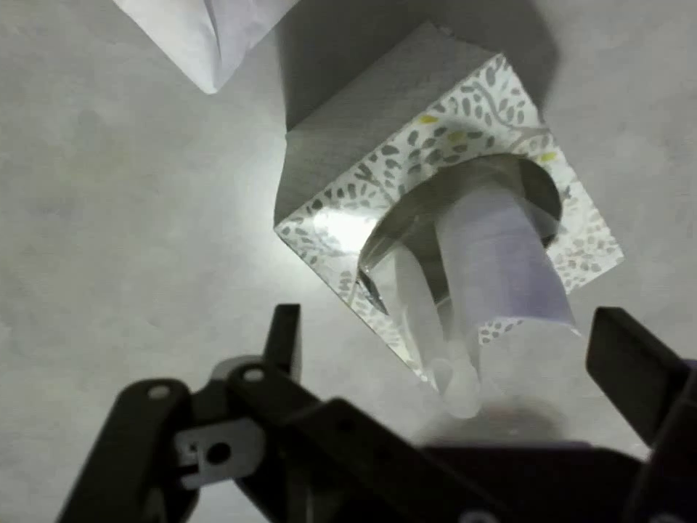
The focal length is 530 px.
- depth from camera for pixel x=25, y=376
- Around 429 mm.
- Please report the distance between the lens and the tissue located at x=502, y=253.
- I'd estimate 189 mm.
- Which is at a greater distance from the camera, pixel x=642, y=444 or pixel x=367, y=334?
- pixel x=642, y=444
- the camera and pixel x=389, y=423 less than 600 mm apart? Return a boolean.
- true
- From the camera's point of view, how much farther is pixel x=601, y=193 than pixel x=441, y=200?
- Pixel x=601, y=193 is farther by 153 mm.
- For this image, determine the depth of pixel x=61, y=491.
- Approximately 499 mm.
